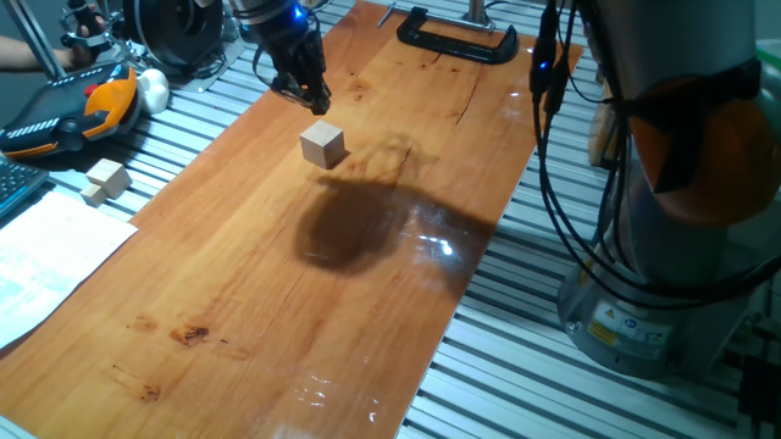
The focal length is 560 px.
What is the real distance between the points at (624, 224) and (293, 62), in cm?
48.0
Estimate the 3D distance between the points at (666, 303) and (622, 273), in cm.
5.9
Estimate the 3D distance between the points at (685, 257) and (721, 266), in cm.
4.6
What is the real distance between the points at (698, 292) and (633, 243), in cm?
9.0
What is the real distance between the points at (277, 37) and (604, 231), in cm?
48.6
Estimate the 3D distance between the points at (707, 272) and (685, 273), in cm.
2.6
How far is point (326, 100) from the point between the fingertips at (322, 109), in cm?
1.5
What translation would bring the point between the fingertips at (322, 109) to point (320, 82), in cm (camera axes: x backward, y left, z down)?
3.1, 0.0, -3.4
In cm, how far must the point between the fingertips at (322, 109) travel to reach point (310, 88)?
5.7
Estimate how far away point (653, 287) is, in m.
0.661
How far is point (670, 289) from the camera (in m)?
0.655
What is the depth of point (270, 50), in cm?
74.4
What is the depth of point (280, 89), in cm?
76.0
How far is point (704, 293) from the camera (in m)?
0.659
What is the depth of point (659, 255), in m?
0.657
